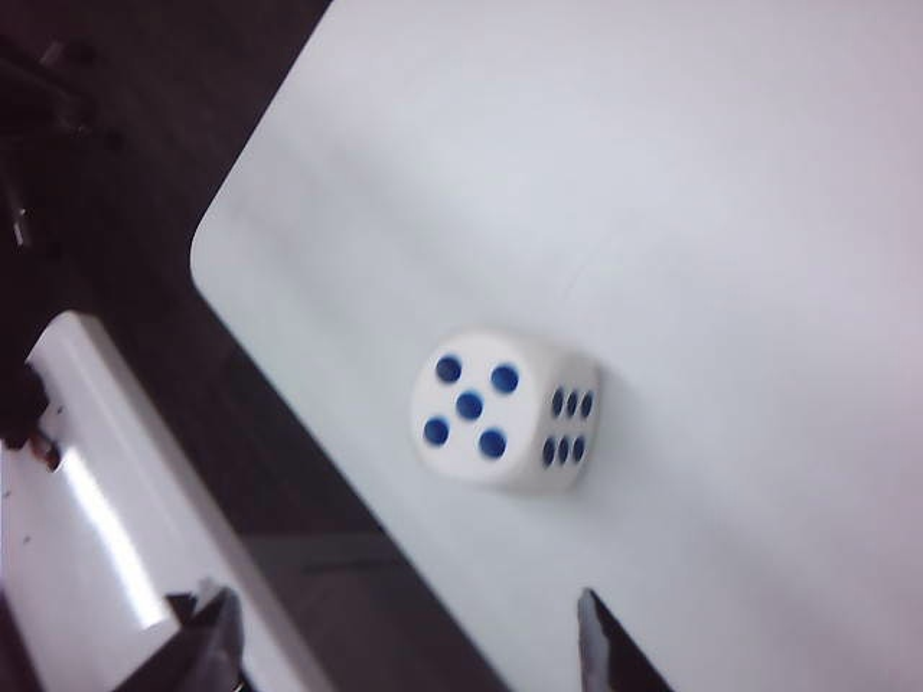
What distance is the dice seen at (505, 402) from the robot's fingertips in m? No need to be exact. Answer in JSON.
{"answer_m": 0.22}

